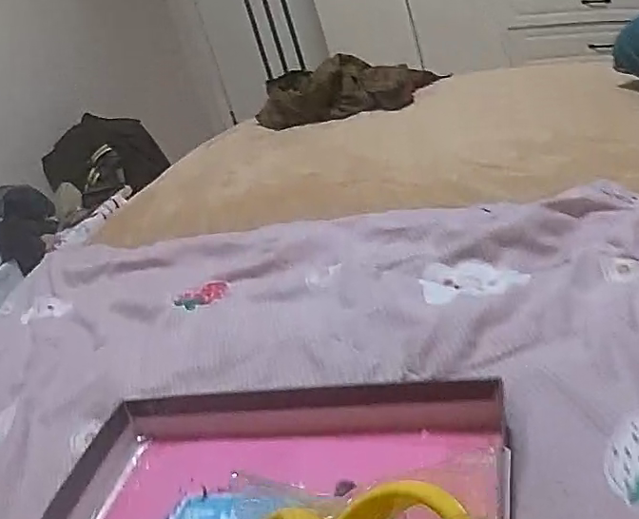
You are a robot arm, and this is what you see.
Tell me the distance between point (458,46) and point (10,310). Answer in m. No need to be exact. Digits only. 2.2
If you measured from the camera, would point (379,113) or point (125,112) be closer? point (379,113)
Check whether the distance from the camera to point (10,310) is below 0.49 m. no
What's the depth of point (458,46) in this frame, in m? No need to be exact. Digits only. 2.4
Estimate how far from the lens point (35,183) is. Answer in m. No need to be exact. Digits only. 2.2
Which one is more in the foreground, point (181,295) or point (394,139)? point (181,295)
What's the spatial distance between point (379,113) and point (125,112), in m? No need to be exact. Digits only. 1.9
